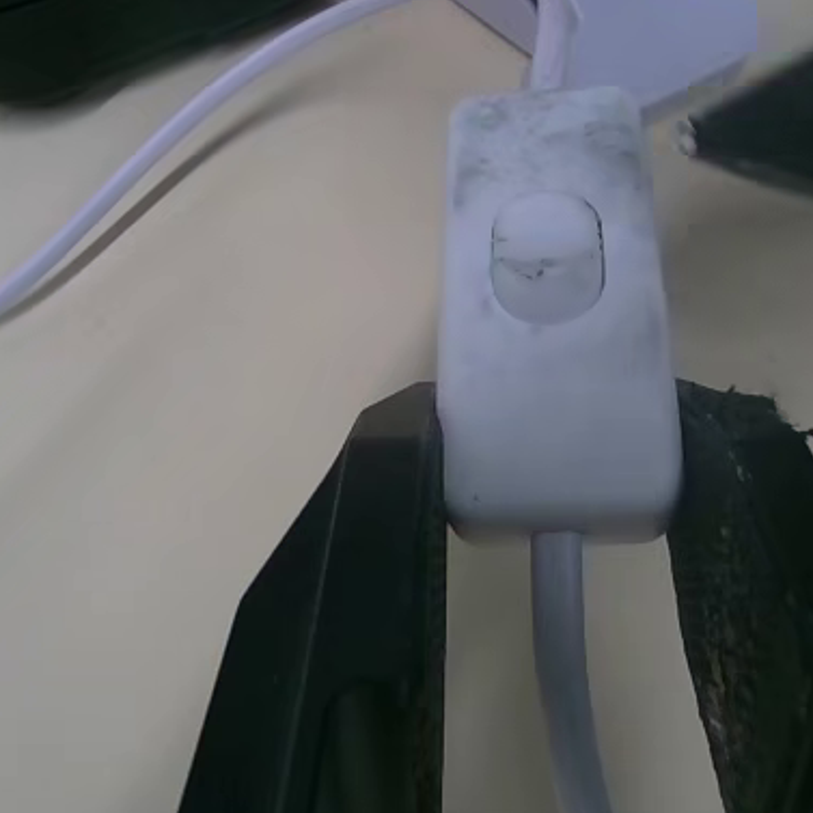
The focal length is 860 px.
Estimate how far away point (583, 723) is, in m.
0.084
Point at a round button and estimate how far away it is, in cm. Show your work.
Position in the image: (546, 236)
Edges: (492, 258), (602, 258)
Size in pixels = 602 - 492 = 110 px
Actual size ~ 1.1 cm
Depth = focal length * actual size / size in pixels = 860 * 1.1 / 110 = 8.6 cm
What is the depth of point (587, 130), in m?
0.099
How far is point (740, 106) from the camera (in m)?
0.129
